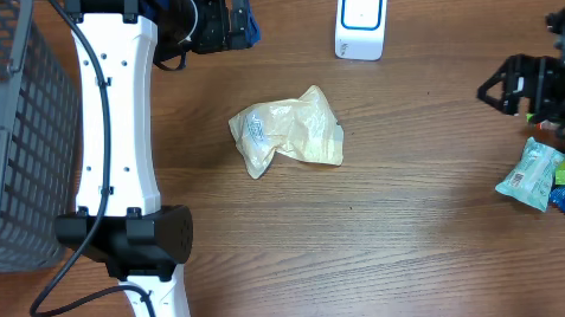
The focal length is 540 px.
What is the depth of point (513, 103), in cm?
61.8
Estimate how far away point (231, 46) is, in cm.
64.5
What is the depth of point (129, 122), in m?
0.477
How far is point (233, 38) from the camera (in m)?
0.648
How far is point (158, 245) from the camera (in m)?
0.486
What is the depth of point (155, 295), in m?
0.582
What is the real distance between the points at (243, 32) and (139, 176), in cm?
24.5
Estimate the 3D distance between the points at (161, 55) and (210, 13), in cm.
7.9
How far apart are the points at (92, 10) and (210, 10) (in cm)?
18.7
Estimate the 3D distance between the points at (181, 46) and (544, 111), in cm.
42.5
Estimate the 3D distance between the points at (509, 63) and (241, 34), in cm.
31.4
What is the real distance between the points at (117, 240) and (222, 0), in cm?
29.7
